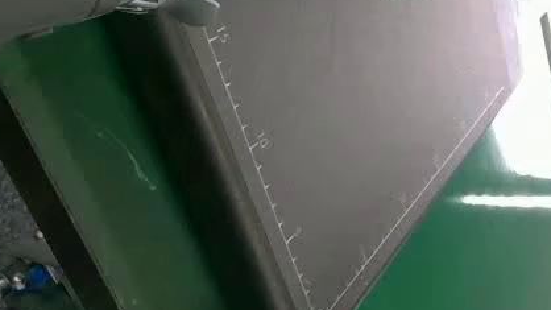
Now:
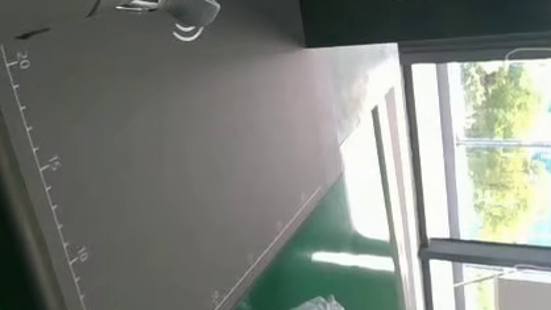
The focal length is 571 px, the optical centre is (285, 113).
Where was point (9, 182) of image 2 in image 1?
[179, 55]
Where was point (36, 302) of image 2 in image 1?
[219, 192]
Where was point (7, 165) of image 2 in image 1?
[174, 35]
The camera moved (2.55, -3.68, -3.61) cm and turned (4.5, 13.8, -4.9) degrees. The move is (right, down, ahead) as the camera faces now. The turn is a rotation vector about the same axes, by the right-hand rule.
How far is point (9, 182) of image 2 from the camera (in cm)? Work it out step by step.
Same point in image 1: (179, 55)
Lens distortion: small
With the camera's turn undone = (179, 55) rotated by (-4.5, -13.8, 4.9) degrees = (32, 82)
Disparity in y = 82 - 182 = -100 px
Pixels from centre = 82 - 113 = -31 px
Depth = (focal length * move down - pixels from centre * move ahead) / disparity = (571 * (-3.68) - (-31) * (-3.61)) / (-100) = (-2101.28 - 111.91) / (-100) = -2213.19 / (-100) = 22.1 cm
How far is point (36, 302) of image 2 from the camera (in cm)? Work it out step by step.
Same point in image 1: (219, 192)
Lens distortion: small
With the camera's turn undone = (219, 192) rotated by (-4.5, -13.8, 4.9) degrees = (62, 232)
Disparity in y = 232 - 302 = -70 px
Pixels from centre = 232 - 113 = 119 px
Depth = (focal length * move down - pixels from centre * move ahead) / disparity = (571 * (-3.68) - 119 * (-3.61)) / (-70) = (-2101.28 - (-429.59)) / (-70) = -1671.69 / (-70) = 23.9 cm
